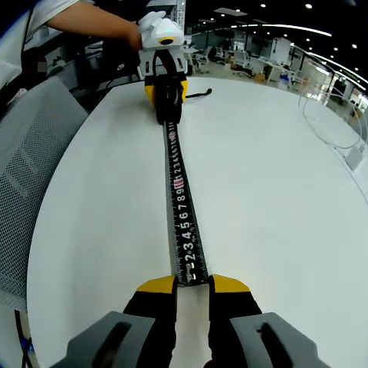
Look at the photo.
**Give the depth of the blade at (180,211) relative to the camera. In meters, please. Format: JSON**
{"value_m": 0.157}

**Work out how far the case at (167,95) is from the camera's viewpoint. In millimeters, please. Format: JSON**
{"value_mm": 240}

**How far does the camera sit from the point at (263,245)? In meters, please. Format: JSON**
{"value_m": 0.141}

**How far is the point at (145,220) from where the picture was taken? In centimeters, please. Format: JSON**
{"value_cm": 15.9}

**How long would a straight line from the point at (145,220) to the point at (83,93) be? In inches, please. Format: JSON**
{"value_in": 50.6}

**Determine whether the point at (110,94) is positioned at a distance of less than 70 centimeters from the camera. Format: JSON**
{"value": true}

